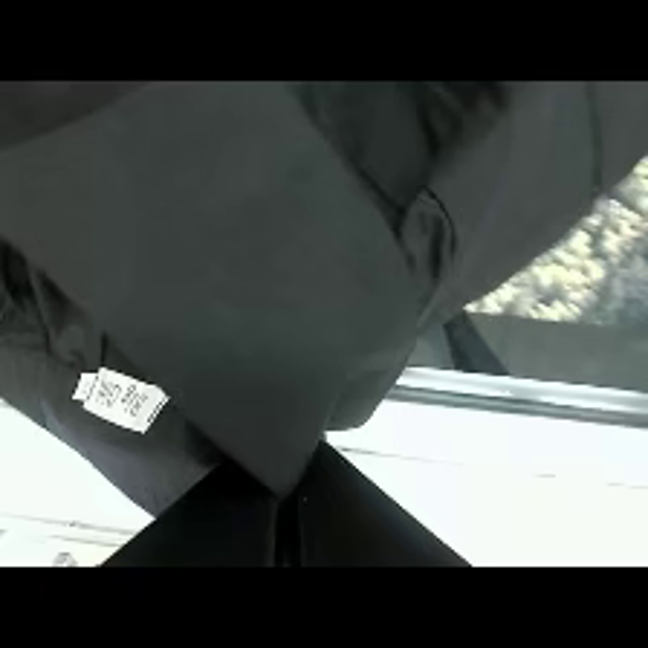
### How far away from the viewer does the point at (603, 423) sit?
Roughly 16.3 inches.

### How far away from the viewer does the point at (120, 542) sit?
Roughly 20.0 inches.

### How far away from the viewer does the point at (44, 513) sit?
Roughly 20.3 inches.

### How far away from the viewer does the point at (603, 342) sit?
Roughly 15.7 inches.

